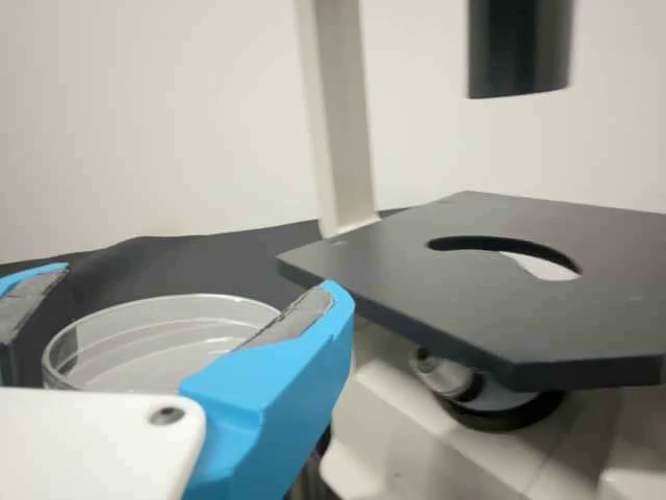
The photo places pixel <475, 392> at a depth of 0.20 metres.
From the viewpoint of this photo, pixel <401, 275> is 0.19 metres away.
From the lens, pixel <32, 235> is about 0.68 metres away.
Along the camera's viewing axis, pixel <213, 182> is 0.67 metres out.
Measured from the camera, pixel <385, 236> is 0.24 metres away.
